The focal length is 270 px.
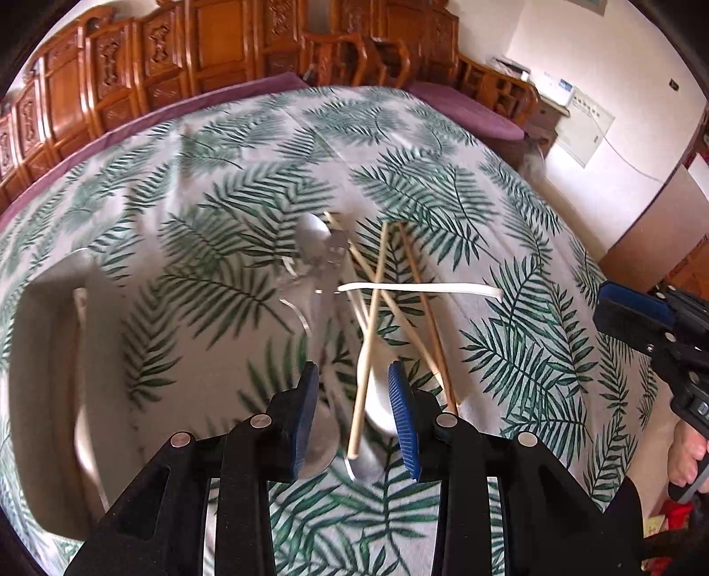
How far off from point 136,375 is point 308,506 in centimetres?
14.9

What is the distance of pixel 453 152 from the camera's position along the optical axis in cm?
35.4

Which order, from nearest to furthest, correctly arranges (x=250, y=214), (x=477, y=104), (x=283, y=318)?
(x=283, y=318) < (x=250, y=214) < (x=477, y=104)

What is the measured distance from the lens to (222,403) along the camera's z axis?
0.151m

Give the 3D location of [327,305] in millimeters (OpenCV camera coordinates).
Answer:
(-19, 3, 194)

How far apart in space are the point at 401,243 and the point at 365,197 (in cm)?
6.7

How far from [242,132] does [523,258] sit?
1.325ft

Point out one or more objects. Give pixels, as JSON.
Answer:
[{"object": "grey tray", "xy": [40, 399]}, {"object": "floor", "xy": [586, 233]}]

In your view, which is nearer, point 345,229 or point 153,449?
point 153,449

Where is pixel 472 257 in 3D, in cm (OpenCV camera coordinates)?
(11.3, -4.3, 24.2)

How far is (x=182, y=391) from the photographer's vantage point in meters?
0.149

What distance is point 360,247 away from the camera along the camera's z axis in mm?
227

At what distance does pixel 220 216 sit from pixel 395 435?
23.4cm

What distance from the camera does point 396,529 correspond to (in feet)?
0.405

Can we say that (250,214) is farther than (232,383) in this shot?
Yes

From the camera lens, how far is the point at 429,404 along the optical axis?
0.290 feet

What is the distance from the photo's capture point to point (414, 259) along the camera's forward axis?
0.226 meters

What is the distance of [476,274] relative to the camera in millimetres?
231
